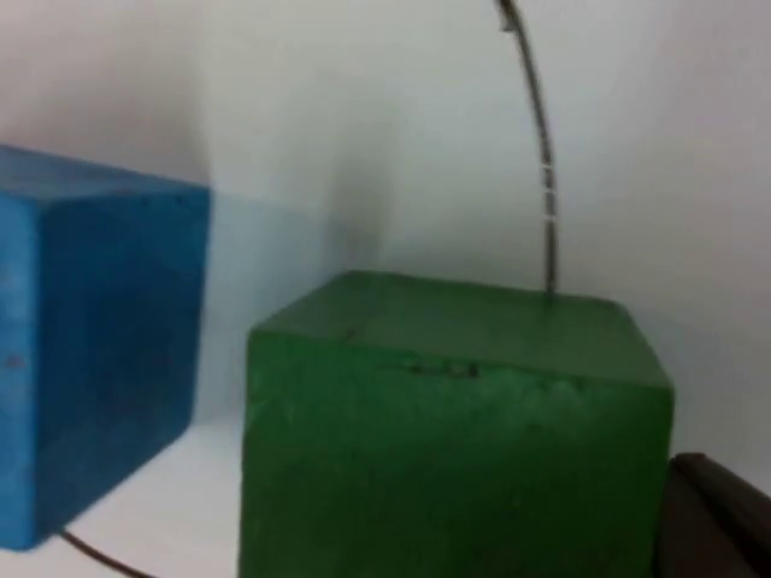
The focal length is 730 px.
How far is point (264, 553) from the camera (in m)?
0.102
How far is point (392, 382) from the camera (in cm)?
9.5
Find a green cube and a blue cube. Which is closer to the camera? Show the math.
Green cube: at (446, 430), depth: about 9.4 cm
Blue cube: at (103, 243), depth: about 11.5 cm
Depths: 9.4 < 11.5
Closer to the camera: green cube
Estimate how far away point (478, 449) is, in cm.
9.4
